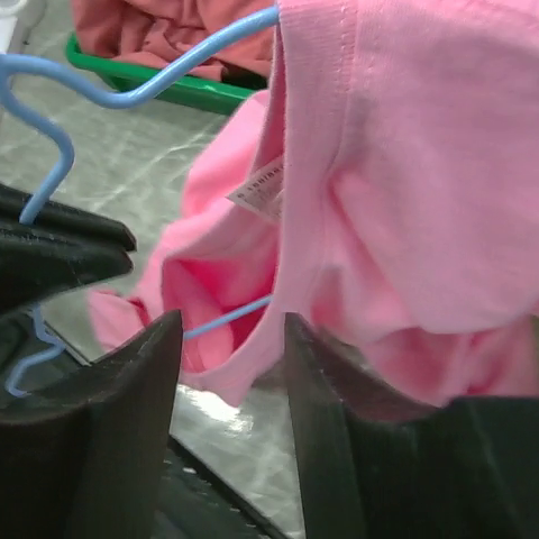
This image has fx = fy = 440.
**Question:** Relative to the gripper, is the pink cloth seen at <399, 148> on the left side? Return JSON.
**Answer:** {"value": false}

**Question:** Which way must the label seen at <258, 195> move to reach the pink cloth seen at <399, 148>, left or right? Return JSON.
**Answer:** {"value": "right"}

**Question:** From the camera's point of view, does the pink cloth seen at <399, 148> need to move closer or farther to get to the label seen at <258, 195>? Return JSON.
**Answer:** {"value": "farther"}

